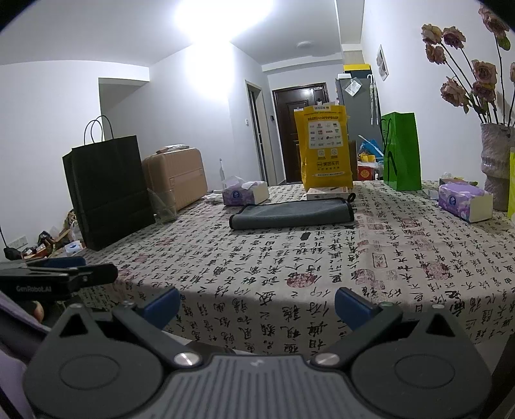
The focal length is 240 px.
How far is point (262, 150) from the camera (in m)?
4.280
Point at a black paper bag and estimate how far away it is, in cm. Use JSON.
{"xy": [104, 173], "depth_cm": 61.3}
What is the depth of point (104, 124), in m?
3.567
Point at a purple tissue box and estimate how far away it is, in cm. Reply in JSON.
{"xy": [460, 195], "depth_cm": 40.1}
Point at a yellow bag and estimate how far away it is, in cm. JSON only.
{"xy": [321, 125], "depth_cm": 72.6}
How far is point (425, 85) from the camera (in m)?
0.970
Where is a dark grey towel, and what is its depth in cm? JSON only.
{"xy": [321, 211], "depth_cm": 52.5}
